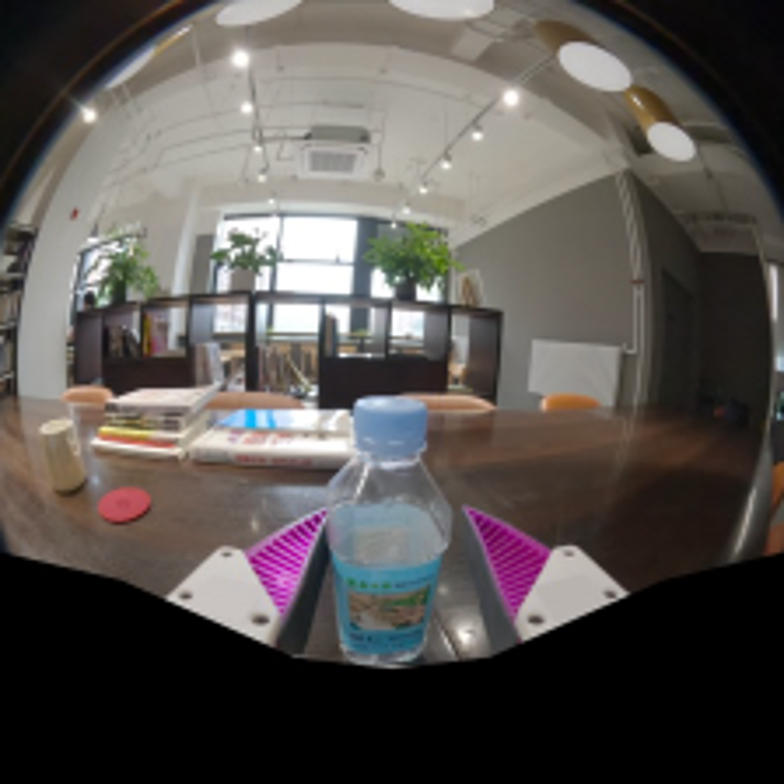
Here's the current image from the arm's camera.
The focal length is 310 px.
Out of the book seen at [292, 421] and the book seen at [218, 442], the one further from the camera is the book seen at [292, 421].
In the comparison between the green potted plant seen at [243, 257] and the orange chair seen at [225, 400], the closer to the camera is the orange chair.
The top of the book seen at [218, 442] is 28 mm above the tabletop.
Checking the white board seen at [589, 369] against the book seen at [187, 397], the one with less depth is the book.
